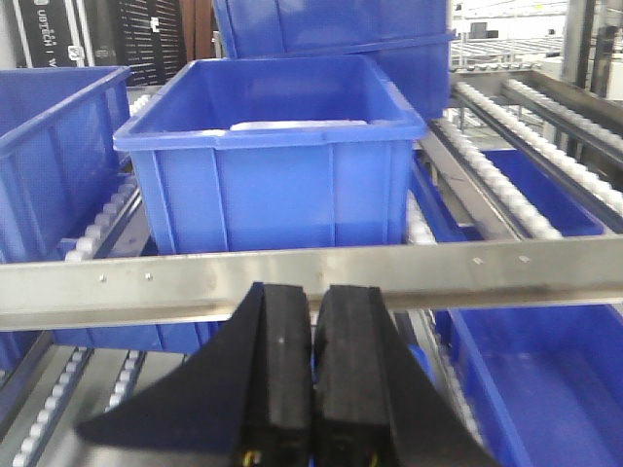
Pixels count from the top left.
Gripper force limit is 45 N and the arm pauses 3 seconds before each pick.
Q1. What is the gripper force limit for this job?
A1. 45 N

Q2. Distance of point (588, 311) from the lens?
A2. about 1.040 m

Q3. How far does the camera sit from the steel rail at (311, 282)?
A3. about 0.588 m

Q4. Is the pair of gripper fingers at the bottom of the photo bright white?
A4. No, they are black.

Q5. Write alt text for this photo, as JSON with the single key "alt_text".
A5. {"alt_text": "Dark gripper fingers in front of a metal rack with rollers holding open plastic containers"}

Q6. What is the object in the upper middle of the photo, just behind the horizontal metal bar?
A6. It is a blue open-topped plastic bin.

